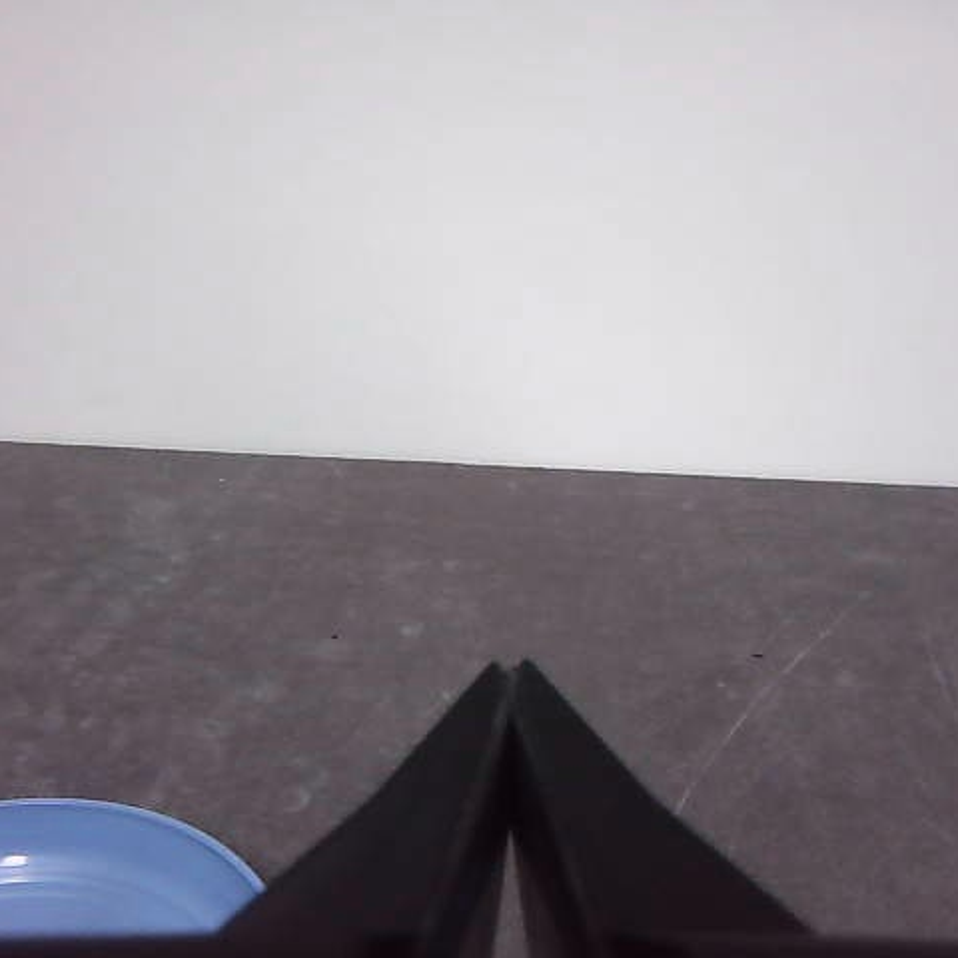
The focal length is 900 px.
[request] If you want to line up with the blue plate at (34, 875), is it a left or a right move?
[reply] left
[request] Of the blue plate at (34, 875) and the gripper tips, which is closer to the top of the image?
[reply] the gripper tips
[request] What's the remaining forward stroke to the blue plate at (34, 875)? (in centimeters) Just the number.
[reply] 13.1
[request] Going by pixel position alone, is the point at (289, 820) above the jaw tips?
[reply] no
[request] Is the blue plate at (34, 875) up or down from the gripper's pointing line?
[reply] down
